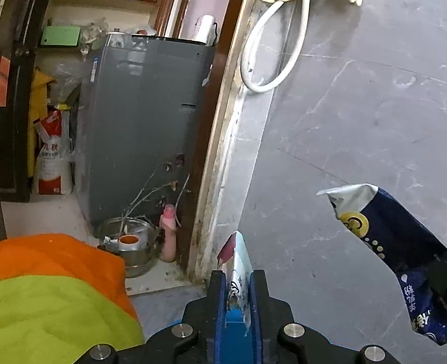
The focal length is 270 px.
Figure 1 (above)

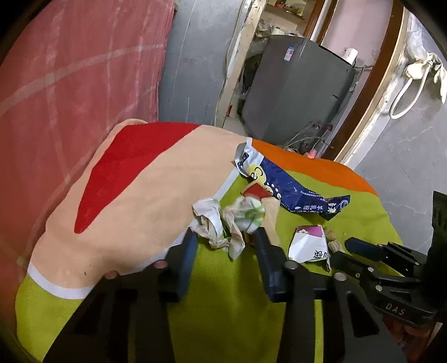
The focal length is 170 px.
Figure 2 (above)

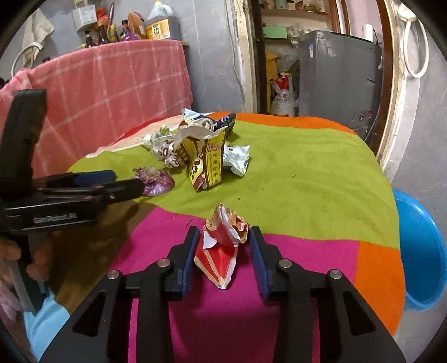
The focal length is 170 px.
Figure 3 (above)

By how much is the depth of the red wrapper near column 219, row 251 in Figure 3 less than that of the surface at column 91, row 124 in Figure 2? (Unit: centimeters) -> 3.8 cm
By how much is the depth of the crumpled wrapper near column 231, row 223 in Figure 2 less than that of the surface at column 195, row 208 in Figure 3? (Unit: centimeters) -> 2.8 cm
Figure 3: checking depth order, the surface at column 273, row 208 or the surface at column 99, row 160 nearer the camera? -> the surface at column 273, row 208
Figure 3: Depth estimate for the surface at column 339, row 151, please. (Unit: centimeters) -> 17.6 cm
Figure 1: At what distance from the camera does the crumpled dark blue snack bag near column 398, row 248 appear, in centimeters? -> 14.3 cm
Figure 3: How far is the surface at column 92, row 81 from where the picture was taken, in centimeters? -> 23.0 cm
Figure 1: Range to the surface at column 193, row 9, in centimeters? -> 138.9 cm
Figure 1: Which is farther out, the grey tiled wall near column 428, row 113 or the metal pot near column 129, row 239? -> the metal pot
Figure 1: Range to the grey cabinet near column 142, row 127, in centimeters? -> 100.9 cm
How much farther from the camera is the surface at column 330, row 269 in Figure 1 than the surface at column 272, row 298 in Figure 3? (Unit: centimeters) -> 53.9 cm
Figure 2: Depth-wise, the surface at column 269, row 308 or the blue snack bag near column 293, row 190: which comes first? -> the surface at column 269, row 308
